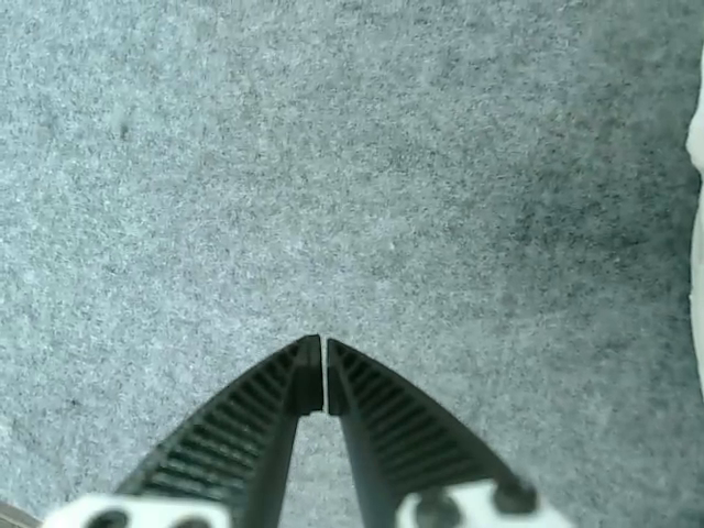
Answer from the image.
- Quick one: the surface at (427, 384) or the surface at (87, 306), which is farther out from the camera? Tell me briefly.
- the surface at (87, 306)
- What's the depth of the surface at (579, 317) in this frame? Tell me briefly.
- Close to 8.8 in.
- From where this photo was taken, how far away is the surface at (334, 431)? Tell me briefly.
- It's about 9.9 in away.
- Farther one, the surface at (121, 152) or the surface at (481, 265)? Tell me briefly.
- Looks like the surface at (121, 152).
- What distance separates the surface at (381, 110) from the camera? Tell me briefly.
- Maybe 9.6 in.
- How distant is the surface at (334, 431) from the surface at (427, 384)? Tell me briefly.
- Looks like 2.1 in.
